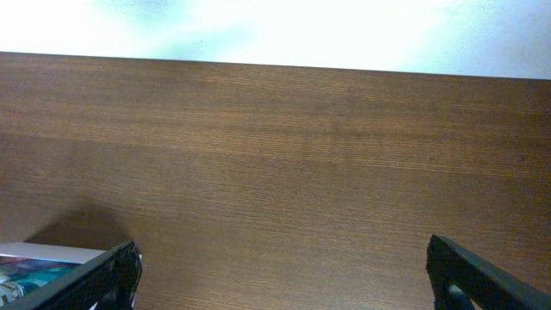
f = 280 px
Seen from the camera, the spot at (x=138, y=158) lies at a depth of 42.8 cm.
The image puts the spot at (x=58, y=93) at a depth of 46.9 cm.
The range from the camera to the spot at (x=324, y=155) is 40.4 cm.
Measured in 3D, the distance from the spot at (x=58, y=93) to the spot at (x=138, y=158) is 19.7 cm.
